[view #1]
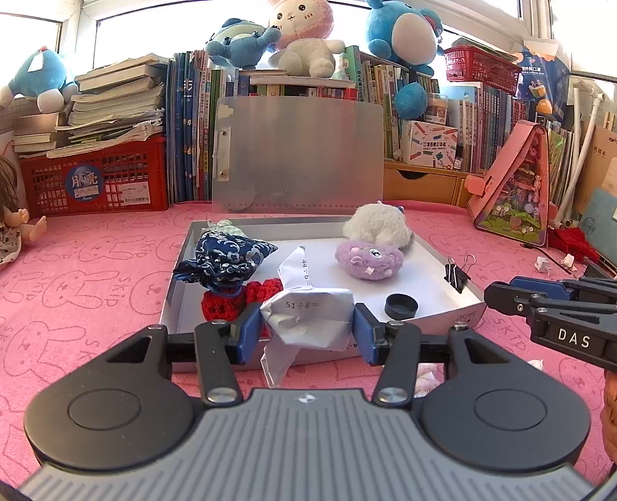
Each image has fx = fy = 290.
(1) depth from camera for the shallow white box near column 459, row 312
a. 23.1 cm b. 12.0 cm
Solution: a. 23.1 cm
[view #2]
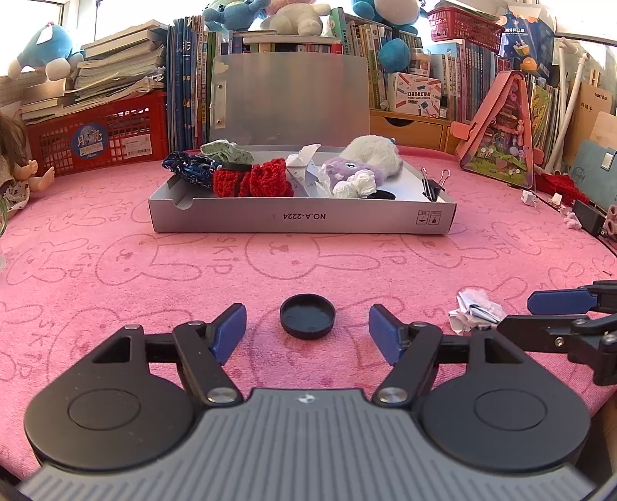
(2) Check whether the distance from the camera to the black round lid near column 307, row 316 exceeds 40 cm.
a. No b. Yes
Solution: a. No
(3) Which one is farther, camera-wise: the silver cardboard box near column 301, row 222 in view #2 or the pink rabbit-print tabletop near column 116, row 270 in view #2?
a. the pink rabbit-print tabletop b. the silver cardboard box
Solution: b. the silver cardboard box
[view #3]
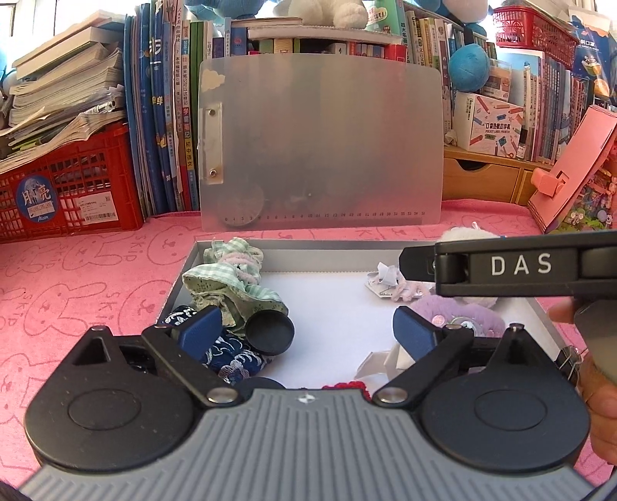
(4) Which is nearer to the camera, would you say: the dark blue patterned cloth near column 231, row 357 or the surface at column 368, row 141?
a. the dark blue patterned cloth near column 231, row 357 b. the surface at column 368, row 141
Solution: a. the dark blue patterned cloth near column 231, row 357
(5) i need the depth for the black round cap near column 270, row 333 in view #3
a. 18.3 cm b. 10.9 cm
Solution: a. 18.3 cm
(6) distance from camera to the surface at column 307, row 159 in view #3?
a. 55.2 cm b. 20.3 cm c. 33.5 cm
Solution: c. 33.5 cm
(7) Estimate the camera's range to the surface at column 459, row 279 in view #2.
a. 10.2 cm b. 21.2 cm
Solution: b. 21.2 cm
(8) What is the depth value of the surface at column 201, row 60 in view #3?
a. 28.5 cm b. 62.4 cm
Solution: a. 28.5 cm
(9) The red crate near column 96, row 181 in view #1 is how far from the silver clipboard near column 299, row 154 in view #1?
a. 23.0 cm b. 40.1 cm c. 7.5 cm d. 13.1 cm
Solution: b. 40.1 cm
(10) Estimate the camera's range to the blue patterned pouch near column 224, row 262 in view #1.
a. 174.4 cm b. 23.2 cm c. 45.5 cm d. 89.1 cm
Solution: b. 23.2 cm
